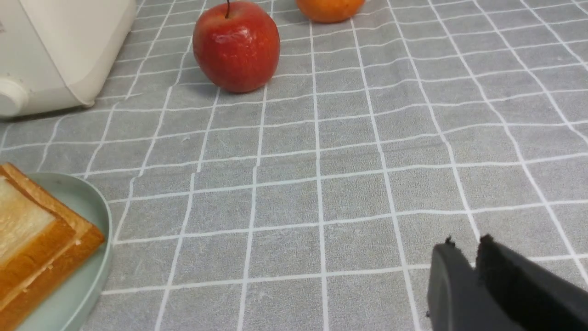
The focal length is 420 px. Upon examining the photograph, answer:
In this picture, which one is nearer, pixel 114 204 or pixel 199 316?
pixel 199 316

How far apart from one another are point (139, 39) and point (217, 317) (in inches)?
16.30

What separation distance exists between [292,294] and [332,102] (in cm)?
19.2

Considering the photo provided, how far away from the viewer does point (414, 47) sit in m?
0.423

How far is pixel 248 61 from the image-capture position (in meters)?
0.371

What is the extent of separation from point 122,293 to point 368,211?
0.538 ft

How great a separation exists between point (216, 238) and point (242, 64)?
0.168 m

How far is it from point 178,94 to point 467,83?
273 millimetres

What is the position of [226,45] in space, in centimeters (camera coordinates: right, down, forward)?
(-6.6, -11.1, 36.2)

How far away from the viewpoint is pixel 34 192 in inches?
11.04

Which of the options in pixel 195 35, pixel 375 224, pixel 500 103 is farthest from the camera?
pixel 195 35

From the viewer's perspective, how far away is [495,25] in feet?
1.417

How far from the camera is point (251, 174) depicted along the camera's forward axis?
0.317 metres

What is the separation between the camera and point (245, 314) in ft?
0.780

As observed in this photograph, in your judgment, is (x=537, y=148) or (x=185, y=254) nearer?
(x=185, y=254)

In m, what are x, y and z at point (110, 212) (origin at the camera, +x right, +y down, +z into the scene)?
(-0.130, 0.026, 0.282)

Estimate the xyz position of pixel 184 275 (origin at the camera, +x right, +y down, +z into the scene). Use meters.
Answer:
(-0.075, 0.065, 0.263)

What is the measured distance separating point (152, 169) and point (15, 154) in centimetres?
14.3

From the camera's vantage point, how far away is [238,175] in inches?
12.51

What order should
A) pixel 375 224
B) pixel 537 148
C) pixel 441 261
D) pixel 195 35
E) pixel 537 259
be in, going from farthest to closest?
pixel 195 35 > pixel 537 148 > pixel 375 224 > pixel 537 259 > pixel 441 261

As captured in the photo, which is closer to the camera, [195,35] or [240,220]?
[240,220]

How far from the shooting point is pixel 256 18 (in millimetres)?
371

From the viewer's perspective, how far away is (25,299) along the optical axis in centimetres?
24.4
